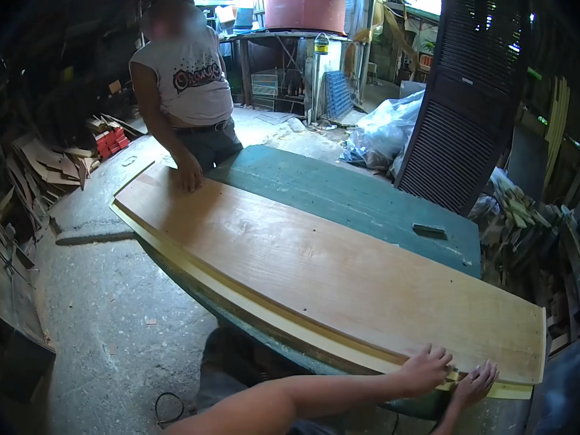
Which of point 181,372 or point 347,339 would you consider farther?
point 181,372

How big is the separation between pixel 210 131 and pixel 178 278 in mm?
631

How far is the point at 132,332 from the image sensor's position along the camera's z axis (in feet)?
3.38

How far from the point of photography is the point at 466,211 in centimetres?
109.3

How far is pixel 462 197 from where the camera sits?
1098 millimetres

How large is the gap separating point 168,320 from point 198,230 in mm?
877

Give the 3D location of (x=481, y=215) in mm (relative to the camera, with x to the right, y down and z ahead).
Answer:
(1478, -36, 1245)

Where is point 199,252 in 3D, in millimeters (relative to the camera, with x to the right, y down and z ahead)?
(-262, 99, 606)

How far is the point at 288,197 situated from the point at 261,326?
1.608 feet

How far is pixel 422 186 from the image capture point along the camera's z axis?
1396mm

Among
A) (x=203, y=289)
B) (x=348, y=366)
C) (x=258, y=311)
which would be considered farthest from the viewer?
(x=203, y=289)

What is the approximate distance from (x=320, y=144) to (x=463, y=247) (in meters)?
2.25

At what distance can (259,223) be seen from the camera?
0.68 m

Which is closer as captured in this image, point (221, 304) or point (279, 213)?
point (221, 304)

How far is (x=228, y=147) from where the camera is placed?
106.3 cm

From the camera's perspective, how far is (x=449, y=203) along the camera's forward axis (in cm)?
118.4

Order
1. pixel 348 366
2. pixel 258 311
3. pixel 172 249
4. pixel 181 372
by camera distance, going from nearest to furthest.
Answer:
1. pixel 348 366
2. pixel 258 311
3. pixel 172 249
4. pixel 181 372

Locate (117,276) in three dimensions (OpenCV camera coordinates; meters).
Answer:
(-1.375, 0.443, 1.326)

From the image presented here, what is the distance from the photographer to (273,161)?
3.379 feet

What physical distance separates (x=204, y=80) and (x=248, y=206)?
564 millimetres

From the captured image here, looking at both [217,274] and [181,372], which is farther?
[181,372]

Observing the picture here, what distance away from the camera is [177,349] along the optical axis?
0.99m

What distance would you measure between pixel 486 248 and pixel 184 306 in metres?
2.24
